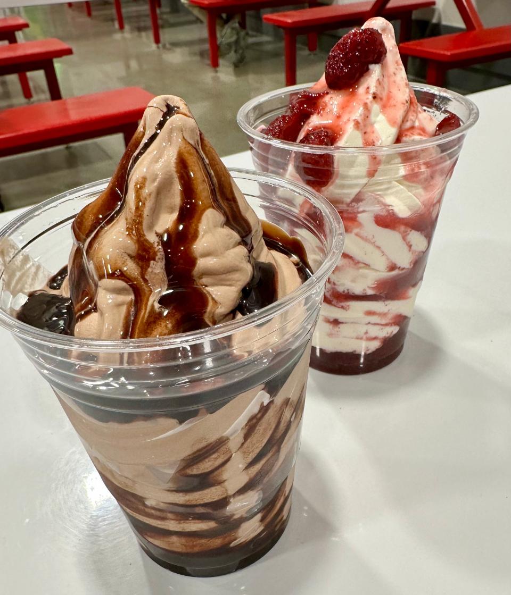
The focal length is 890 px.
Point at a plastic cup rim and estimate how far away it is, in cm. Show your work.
Position in the image: (357, 150)
Edge pixels: (239, 125), (475, 122)
Span in the image = √((475 − 239)² + (125 − 122)²) = 236 px
Real span ≈ 9.3 cm
Distance = focal length × real span / span in the image = 890 × 9.3 / 236 = 35.1 cm
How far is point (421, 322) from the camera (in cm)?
42.0
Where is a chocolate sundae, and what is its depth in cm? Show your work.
Position in the image: (175, 381)
Edge pixels: (150, 103), (214, 574)
Span in the image = √((214 − 150)² + (574 − 103)²) = 475 px
Real span ≈ 15.2 cm
Distance = focal length × real span / span in the image = 890 × 15.2 / 475 = 28.5 cm
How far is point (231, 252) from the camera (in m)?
0.285
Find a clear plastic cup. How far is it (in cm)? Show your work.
Position in the image: (371, 221)
Edge pixels: (373, 369), (411, 83)
Span in the image = √((411 − 373)² + (369 − 83)²) = 289 px
Real span ≈ 11.8 cm
Distance = focal length × real span / span in the image = 890 × 11.8 / 289 = 36.3 cm
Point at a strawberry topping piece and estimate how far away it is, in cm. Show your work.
Position in the image: (354, 57)
Edge pixels: (326, 83), (379, 32)
Span in the image = √((379 − 326)² + (83 − 32)²) = 74 px
Real span ≈ 3.1 cm
Distance = focal length × real span / span in the image = 890 × 3.1 / 74 = 37.3 cm
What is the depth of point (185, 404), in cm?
26.8
